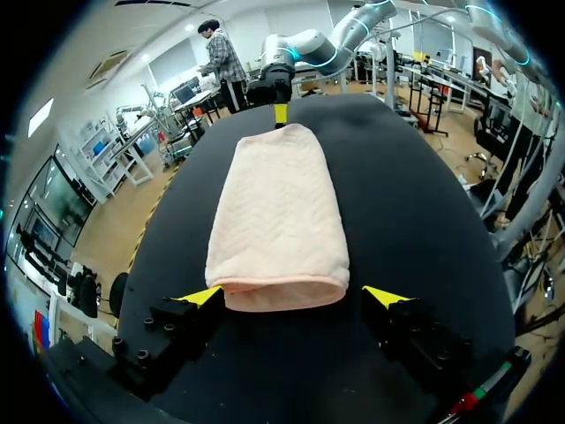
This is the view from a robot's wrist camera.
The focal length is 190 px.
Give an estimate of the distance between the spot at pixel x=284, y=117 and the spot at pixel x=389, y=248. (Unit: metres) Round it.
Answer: Approx. 0.31 m.
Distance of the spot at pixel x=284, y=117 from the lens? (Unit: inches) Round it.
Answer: Approx. 14 in.
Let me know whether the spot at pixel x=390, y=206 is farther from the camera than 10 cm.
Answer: Yes.
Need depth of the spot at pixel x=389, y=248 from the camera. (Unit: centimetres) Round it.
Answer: Approx. 21 cm.
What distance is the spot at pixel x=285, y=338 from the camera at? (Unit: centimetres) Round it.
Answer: Approx. 17 cm.
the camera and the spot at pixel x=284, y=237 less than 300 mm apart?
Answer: Yes.
